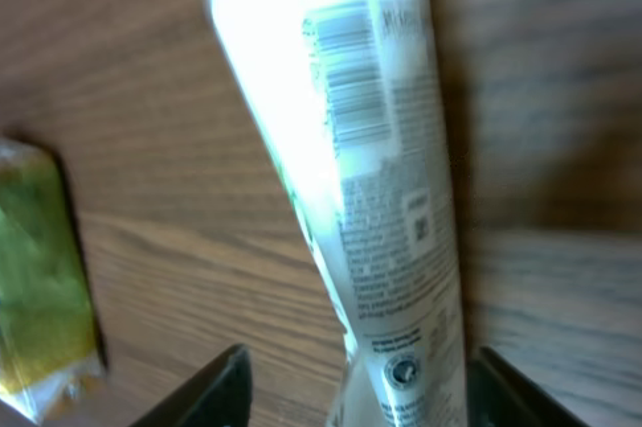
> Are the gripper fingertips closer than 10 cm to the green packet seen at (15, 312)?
No.
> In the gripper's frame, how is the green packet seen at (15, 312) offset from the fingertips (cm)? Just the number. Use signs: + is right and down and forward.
-15.8, 5.2, 8.6
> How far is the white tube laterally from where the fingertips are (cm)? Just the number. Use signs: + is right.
-0.6
